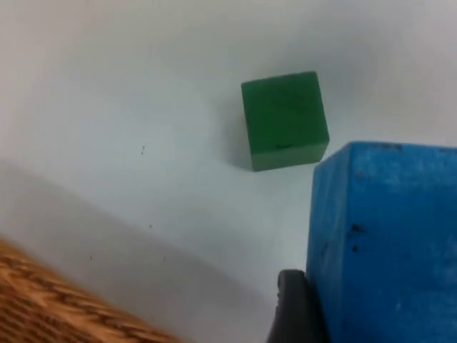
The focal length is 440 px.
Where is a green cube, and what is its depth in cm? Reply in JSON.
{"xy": [285, 120], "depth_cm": 27.0}
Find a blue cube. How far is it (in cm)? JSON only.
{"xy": [385, 236], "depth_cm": 8.1}
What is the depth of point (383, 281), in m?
0.08
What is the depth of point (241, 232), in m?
0.31
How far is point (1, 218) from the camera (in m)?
0.32
